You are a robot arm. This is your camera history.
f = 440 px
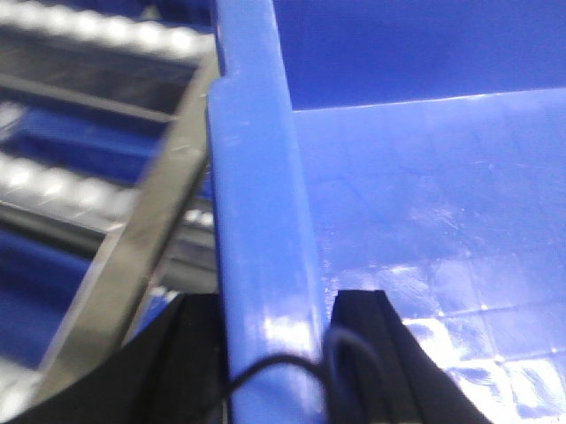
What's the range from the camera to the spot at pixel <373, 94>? 11.2 inches
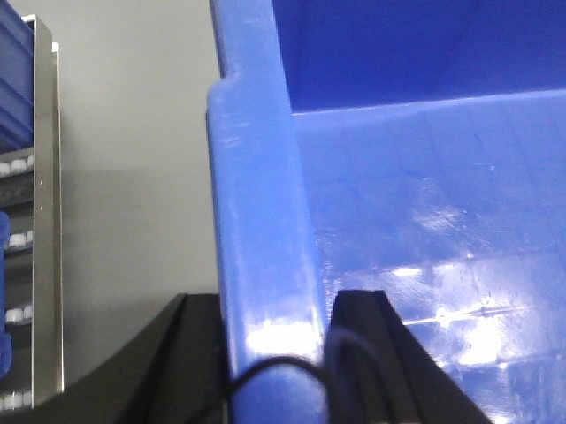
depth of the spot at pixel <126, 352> 3.3 inches
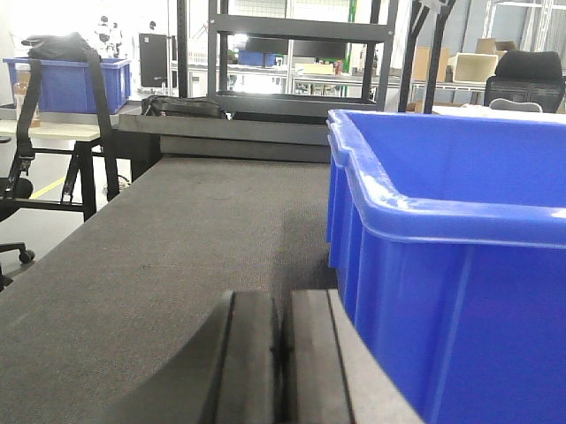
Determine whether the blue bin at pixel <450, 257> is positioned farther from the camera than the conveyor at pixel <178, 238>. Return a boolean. False
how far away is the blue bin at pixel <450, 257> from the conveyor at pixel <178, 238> 16.4 inches
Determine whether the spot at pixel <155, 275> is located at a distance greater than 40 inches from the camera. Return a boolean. False
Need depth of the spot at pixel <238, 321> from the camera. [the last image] 3.5 inches
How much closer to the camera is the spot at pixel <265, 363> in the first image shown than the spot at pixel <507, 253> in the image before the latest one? 7.9 inches
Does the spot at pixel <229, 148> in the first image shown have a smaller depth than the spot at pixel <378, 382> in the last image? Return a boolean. False
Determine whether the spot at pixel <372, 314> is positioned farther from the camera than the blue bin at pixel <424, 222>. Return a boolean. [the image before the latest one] False
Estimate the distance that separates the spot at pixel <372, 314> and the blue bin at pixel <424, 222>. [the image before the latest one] 7.8 inches
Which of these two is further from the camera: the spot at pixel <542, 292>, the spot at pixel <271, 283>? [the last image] The spot at pixel <271, 283>
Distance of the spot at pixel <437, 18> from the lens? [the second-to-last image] 9.9 inches
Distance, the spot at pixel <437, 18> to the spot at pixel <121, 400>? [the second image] 10.0 inches
